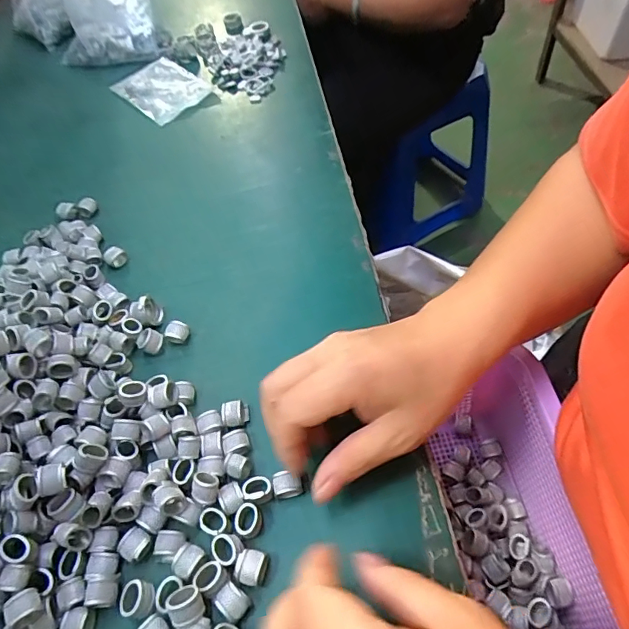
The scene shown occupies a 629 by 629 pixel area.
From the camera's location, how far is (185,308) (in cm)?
36.8

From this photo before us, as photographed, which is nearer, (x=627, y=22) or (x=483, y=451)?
(x=483, y=451)

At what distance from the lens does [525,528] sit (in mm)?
338

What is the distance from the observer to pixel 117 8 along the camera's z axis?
0.622 meters

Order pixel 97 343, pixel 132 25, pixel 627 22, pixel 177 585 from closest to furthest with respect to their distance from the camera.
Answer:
pixel 177 585
pixel 97 343
pixel 132 25
pixel 627 22

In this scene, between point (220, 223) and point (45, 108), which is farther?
point (45, 108)

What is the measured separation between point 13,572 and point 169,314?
0.606 feet

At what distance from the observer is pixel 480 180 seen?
1271 mm

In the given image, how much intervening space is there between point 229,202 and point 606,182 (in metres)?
0.293

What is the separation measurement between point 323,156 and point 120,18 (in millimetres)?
386

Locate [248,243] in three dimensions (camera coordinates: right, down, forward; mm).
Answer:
(-56, -60, 396)

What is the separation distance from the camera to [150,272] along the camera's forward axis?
1.287 feet

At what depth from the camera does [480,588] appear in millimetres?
315

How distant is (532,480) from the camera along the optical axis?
0.341 meters

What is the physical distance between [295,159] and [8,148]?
335 millimetres

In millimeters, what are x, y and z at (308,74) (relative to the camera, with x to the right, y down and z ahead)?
(-6, -265, 521)

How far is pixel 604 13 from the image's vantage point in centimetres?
119.5

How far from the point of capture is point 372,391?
231mm

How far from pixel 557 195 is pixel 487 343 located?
0.125 m

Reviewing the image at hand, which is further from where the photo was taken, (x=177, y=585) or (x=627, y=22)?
(x=627, y=22)

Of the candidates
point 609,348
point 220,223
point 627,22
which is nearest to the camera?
point 609,348

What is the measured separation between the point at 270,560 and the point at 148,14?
25.93 inches

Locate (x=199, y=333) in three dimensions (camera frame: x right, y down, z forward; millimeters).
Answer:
(-86, 14, 353)
